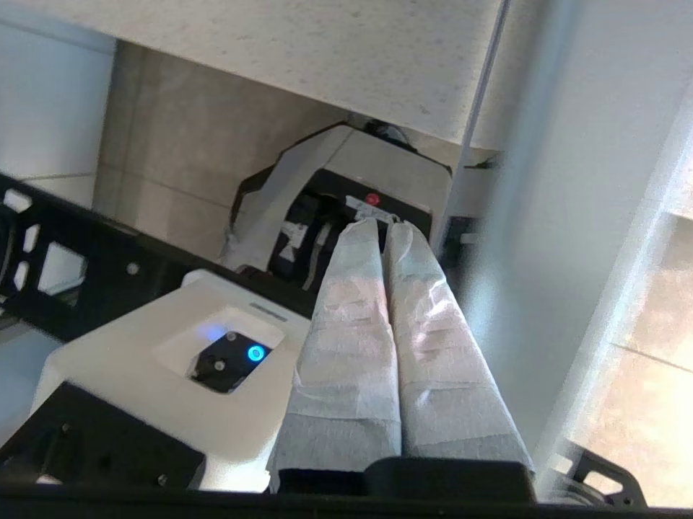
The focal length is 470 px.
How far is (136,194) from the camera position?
1267 millimetres

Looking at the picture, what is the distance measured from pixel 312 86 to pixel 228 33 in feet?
0.27

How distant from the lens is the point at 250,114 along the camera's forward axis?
115.1cm

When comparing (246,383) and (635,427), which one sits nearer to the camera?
(246,383)

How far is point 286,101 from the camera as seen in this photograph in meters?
1.14

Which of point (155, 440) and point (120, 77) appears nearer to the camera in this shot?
point (155, 440)

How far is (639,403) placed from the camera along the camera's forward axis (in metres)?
1.11

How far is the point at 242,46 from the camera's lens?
37.3cm

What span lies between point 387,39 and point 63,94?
977mm

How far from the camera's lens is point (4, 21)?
2.755ft

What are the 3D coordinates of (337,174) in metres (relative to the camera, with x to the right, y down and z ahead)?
(-0.019, -0.173, 0.947)

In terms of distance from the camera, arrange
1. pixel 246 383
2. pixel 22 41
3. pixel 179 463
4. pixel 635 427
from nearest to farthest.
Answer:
pixel 179 463 < pixel 246 383 < pixel 22 41 < pixel 635 427

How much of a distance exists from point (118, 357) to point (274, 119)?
0.96 m

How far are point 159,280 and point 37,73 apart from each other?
779 mm

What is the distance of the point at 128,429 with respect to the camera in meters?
0.23

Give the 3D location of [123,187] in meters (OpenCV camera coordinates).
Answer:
(-0.619, -0.199, 1.269)

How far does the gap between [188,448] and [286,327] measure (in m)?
0.20

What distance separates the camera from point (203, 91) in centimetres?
115.7

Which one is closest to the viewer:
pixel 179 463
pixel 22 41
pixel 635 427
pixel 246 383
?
pixel 179 463

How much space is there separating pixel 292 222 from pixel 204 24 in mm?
613

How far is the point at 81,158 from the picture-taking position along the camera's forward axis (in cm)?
115.7

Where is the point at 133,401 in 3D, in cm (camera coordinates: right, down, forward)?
(-11.5, 7.7, 24.5)
